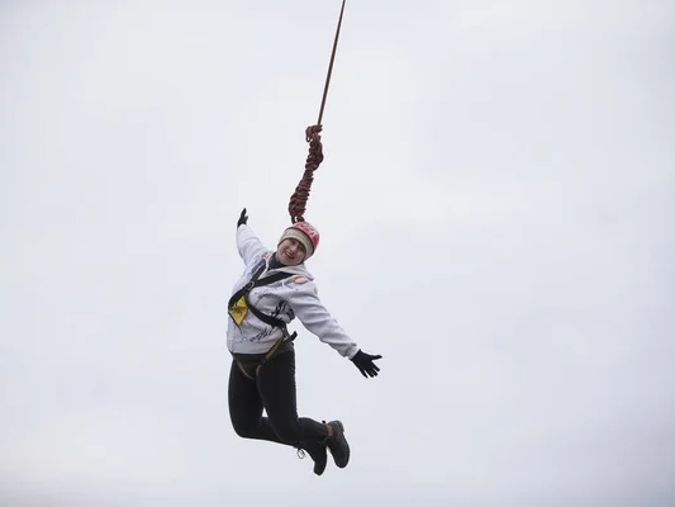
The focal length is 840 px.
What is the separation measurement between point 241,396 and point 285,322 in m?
0.89

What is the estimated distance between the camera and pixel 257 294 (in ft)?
24.3

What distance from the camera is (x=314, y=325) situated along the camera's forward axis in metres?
7.33

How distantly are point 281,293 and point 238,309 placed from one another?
439 mm

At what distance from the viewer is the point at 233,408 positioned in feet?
26.0

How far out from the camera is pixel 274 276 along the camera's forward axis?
7.49m

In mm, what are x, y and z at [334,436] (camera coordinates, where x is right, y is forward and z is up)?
(-25, 8250, -1806)

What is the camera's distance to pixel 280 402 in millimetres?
7567

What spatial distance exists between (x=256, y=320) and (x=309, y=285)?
22.3 inches

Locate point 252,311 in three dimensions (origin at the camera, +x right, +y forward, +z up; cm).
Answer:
(-75, 744, -51)

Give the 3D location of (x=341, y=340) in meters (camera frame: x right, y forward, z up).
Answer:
(0.03, 7.29, -0.76)

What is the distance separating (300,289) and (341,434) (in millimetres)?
1841

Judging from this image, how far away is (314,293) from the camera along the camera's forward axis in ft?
24.4

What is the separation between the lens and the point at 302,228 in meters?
7.62

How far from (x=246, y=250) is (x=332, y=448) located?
213 centimetres

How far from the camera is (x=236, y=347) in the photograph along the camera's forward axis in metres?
7.51

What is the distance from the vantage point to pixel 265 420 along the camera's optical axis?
26.7 feet

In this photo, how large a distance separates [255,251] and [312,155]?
1077 millimetres
